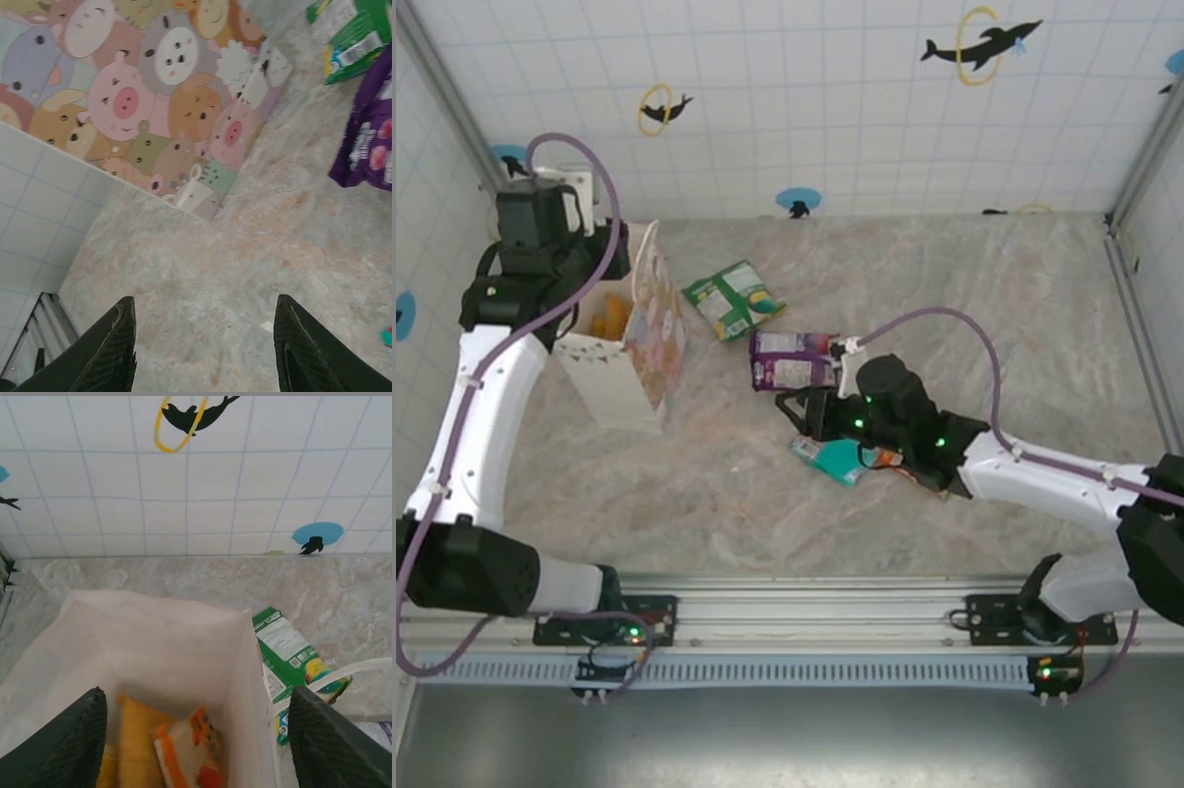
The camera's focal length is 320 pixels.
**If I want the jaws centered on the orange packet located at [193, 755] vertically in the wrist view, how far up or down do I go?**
down 195 mm

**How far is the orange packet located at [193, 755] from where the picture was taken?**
294 mm

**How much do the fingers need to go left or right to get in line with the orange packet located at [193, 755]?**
left 2 mm

